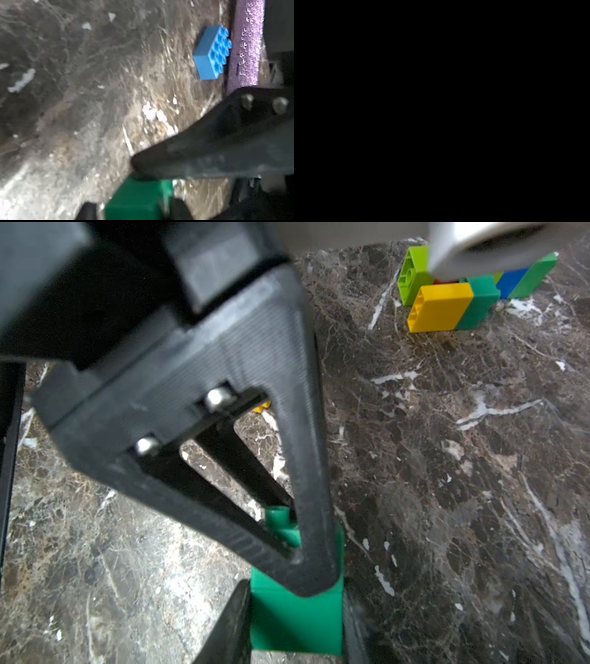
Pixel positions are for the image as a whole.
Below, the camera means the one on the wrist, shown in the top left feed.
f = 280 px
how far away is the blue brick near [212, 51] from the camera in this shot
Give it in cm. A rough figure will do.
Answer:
It's roughly 32 cm from the lens.
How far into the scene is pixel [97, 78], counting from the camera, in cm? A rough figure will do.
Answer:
About 19 cm from the camera.
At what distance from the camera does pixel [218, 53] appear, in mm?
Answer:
About 327 mm.
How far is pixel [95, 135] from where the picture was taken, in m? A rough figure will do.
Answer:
Looks like 0.19 m.
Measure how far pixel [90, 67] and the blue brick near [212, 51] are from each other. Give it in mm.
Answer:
Close to 175 mm.
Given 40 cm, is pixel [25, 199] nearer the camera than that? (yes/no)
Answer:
yes
